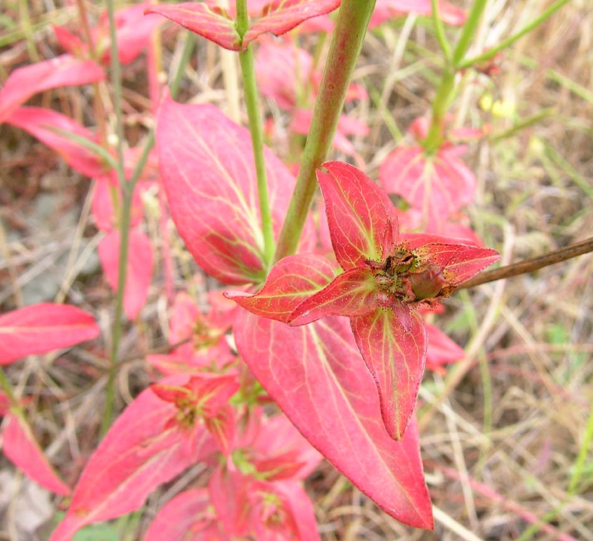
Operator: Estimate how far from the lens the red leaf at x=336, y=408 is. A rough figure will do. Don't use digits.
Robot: fourteen centimetres
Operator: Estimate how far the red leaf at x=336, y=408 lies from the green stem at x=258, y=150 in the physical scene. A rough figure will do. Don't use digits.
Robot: four centimetres
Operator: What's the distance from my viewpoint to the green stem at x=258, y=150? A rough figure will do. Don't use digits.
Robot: fourteen centimetres
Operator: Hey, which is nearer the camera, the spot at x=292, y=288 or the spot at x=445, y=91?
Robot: the spot at x=292, y=288
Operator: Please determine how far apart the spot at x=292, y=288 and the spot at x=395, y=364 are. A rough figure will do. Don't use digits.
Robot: two centimetres
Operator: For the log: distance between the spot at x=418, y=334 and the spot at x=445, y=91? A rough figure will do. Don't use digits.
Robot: eight centimetres
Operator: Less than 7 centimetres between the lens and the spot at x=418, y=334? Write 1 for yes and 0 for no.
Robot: 0
